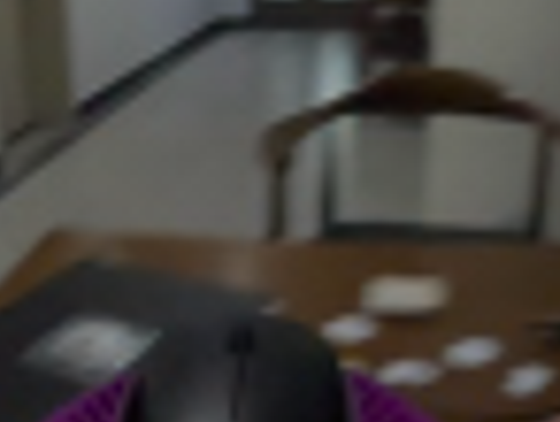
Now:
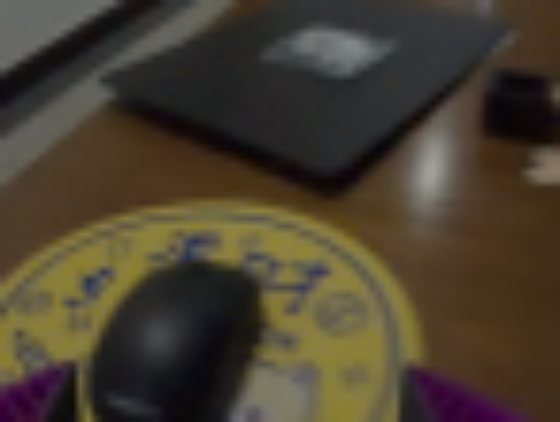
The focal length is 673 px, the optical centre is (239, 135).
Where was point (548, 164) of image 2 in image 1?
out of view
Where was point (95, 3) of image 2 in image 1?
out of view
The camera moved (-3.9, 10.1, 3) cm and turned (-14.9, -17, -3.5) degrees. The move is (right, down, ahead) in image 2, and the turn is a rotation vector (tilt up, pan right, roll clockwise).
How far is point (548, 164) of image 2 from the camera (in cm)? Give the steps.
In image 1: out of view, so can't triangulate
Estimated depth ≈ 41.0 cm
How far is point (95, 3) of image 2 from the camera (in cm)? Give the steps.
In image 1: out of view, so can't triangulate
Estimated depth ≈ 256.1 cm
